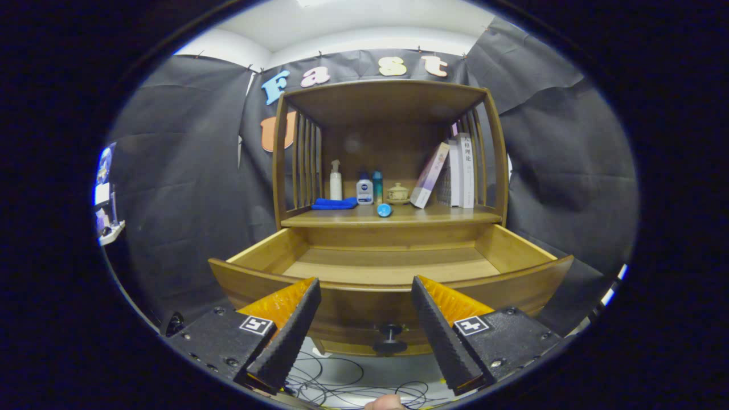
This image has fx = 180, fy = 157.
Operator: Say the depth of the spot at pixel (236, 112). I need it in mm.
Robot: approx. 874 millimeters
Operator: I need to know: is the white spray bottle at pixel (336, 180) over 310 millimeters from the camera?
Robot: yes
Operator: Work out which of the teal bottle at pixel (377, 183) and the small blue cylinder at pixel (384, 210) is closer to the camera.
Robot: the small blue cylinder
Operator: depth of the small lidded jar at pixel (397, 192)
I need it in mm.
Robot: approx. 632 millimeters
